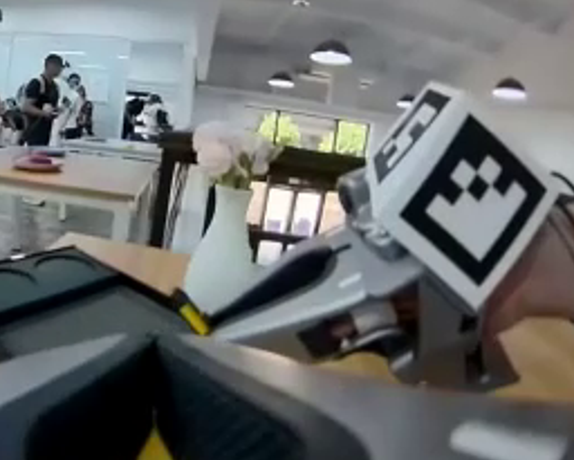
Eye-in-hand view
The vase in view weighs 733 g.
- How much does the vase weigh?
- The vase weighs 733 g.
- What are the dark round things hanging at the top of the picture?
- ceiling lamps
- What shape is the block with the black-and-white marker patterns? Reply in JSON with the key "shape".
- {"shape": "cube"}
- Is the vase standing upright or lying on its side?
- standing upright
- Tell me the distance from the viewpoint to the box located at x=59, y=283. No need to be exact.
- Approximately 0.3 m
